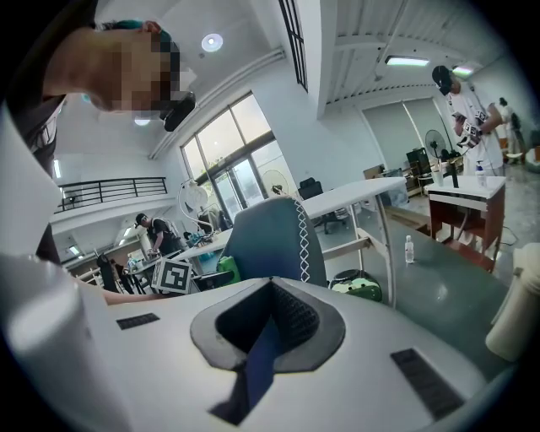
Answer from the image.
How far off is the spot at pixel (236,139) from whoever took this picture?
about 3.644 m
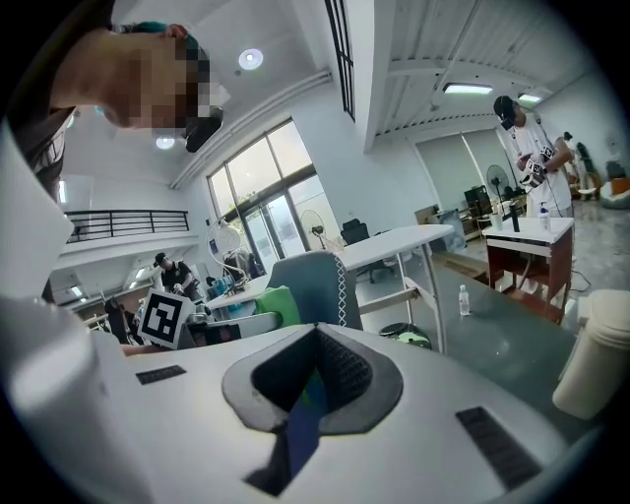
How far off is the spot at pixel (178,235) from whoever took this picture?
about 3.589 m
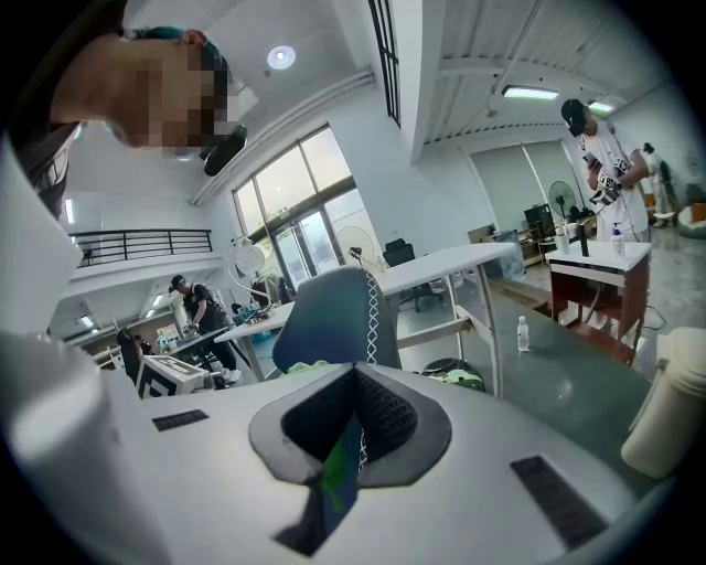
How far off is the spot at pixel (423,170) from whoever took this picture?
about 2.790 m
